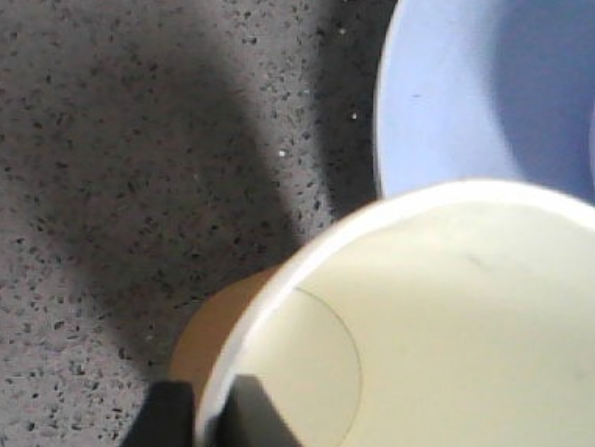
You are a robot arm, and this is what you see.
Query: depth from camera for the point at (500, 307)
Use centimeters.
Result: 15.6
Query: depth of the point at (114, 354)
Use centimeters.
Result: 22.4
Query: From the viewpoint of this shot, is the point at (17, 7) under 10 cm away? Reply YES or NO.
Result: NO
Query: What's the 3D distance the point at (586, 361) to the point at (267, 119), in centimeters?
Result: 13.4
Query: What distance separates the point at (27, 17) from the point at (263, 39), in centimeters?
Result: 7.5
Query: Less than 7 cm from the camera: is that where the point at (586, 361) is? Reply YES or NO.
Result: NO
Query: Camera distance of the point at (263, 39), in centimeters?
Result: 25.4
